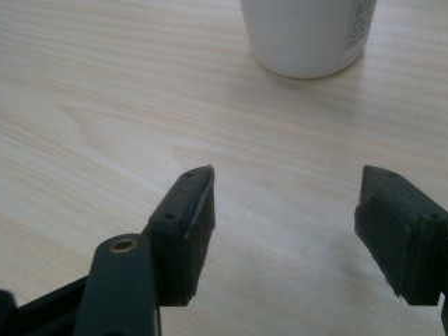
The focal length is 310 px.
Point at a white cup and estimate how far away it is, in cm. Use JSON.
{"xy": [307, 32], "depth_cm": 14.7}
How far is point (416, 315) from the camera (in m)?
0.118
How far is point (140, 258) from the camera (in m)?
0.062
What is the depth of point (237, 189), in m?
0.152
